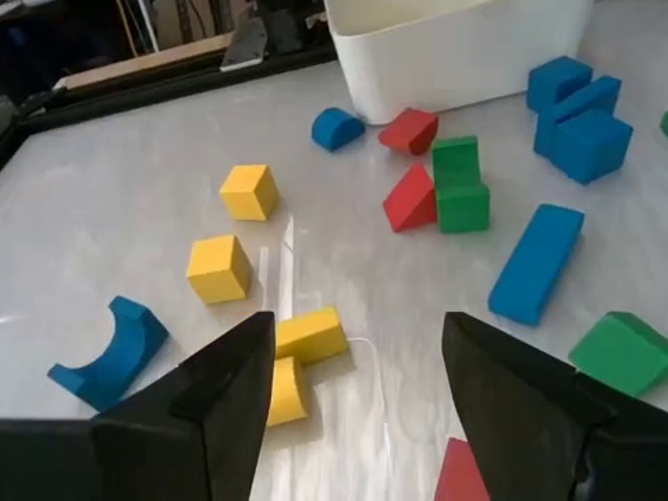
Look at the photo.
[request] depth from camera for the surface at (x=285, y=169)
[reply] 14.9 inches
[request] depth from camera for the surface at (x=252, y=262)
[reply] 12.2 inches
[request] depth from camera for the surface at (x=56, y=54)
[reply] 69.5 inches
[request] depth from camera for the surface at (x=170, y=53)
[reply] 24.2 inches
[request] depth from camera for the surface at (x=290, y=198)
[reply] 13.8 inches
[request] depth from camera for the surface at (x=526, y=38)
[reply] 13.3 inches
